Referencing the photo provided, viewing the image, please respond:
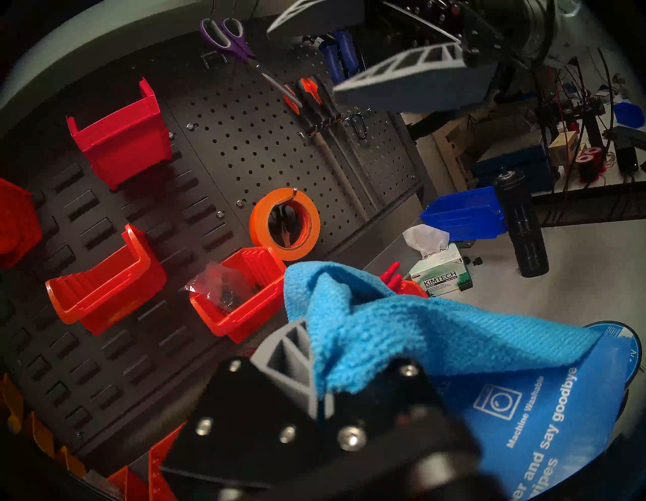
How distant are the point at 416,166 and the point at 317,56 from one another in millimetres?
361

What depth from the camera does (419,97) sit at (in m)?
0.105

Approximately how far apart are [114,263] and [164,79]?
31.3cm

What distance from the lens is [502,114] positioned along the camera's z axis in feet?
2.766

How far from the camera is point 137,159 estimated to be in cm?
29.1

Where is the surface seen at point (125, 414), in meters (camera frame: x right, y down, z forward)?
(-0.309, 0.256, 0.310)

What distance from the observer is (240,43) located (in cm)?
33.1

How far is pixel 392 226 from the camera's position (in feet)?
1.888

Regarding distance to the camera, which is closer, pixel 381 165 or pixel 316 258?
pixel 316 258

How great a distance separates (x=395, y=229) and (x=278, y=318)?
34.0 centimetres

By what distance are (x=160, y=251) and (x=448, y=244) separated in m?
0.587

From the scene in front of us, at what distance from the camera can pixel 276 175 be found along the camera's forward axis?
0.448 m

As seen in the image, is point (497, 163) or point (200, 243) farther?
point (497, 163)

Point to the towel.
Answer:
(401, 326)

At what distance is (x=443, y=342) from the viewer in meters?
0.099

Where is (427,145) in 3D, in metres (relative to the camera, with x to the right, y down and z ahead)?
(0.370, -0.373, 0.827)

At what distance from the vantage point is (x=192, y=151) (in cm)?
37.9

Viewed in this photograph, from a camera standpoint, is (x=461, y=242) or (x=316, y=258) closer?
(x=316, y=258)
